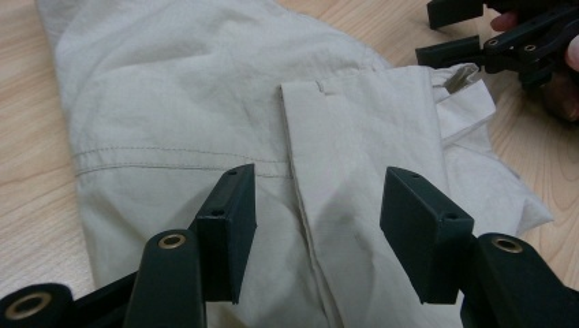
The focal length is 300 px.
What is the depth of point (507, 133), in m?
0.210
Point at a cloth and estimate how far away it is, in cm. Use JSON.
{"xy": [212, 85], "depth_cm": 11.8}
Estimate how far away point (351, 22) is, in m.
0.244
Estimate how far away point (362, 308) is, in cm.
9.2
